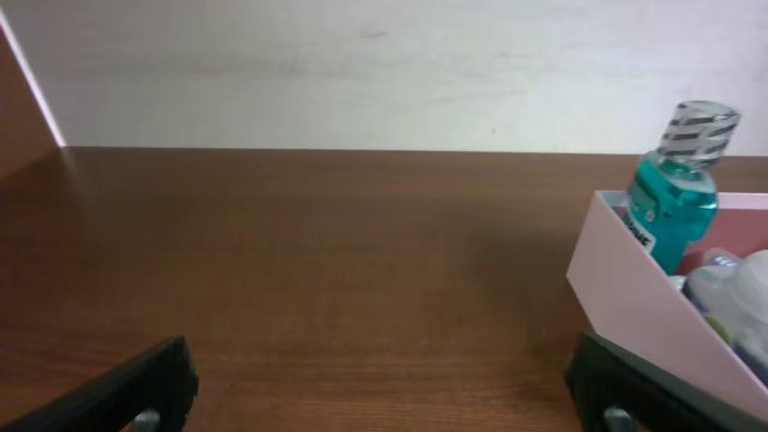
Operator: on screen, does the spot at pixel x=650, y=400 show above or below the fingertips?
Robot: The spot at pixel x=650, y=400 appears below the fingertips in the image.
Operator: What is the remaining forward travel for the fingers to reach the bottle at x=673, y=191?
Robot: About 15.3 centimetres along the axis.
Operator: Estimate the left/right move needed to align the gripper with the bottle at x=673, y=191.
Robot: It comes to 18.1 centimetres to the right.
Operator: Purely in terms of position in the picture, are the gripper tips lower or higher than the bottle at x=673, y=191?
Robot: The gripper tips are lower in the picture.
